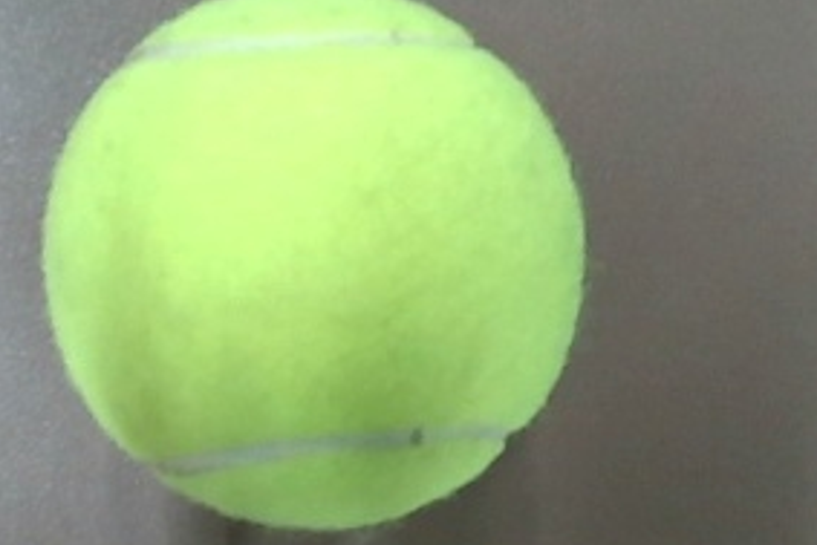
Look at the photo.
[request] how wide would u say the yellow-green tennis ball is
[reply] 5.9 centimeters
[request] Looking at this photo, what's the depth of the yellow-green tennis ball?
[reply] 11.2 centimeters
